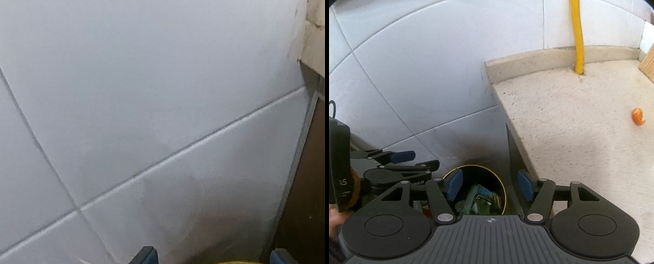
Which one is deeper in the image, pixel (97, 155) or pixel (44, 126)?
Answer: pixel (97, 155)
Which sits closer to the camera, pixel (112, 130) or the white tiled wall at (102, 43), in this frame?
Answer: the white tiled wall at (102, 43)
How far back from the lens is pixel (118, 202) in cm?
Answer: 24.6cm
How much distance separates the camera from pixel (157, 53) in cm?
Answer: 18.5cm
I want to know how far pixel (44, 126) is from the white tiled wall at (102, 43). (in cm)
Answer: 5.3cm
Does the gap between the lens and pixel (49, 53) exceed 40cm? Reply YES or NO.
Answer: NO
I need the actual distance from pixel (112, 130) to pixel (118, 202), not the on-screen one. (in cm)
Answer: 6.9cm
